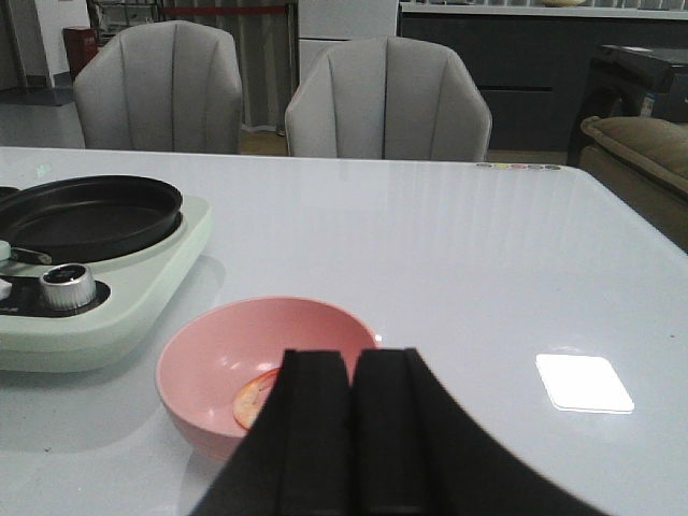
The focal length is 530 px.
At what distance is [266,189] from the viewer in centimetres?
76.4

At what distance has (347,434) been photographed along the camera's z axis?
0.09m

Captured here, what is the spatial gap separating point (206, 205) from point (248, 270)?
0.08 meters

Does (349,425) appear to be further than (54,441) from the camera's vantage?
No

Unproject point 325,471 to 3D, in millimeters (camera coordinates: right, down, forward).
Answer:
(-2, 32, 76)

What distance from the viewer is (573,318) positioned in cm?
48.2

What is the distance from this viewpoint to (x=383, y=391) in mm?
97

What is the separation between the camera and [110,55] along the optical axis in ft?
5.07

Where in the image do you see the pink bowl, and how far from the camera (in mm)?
(232, 346), 372 mm

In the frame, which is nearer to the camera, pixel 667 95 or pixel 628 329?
pixel 628 329

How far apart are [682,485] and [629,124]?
1.48 m

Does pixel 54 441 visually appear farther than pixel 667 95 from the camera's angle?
No

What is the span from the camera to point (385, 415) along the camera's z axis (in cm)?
9.0

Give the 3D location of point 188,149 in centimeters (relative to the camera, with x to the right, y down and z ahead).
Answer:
(-47.1, -29.6, 164.4)

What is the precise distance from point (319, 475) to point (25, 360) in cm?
34.9

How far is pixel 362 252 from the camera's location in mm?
593

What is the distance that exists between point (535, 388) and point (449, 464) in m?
0.36

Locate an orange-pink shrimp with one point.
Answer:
(257, 396)

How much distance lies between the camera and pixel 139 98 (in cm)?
160.4
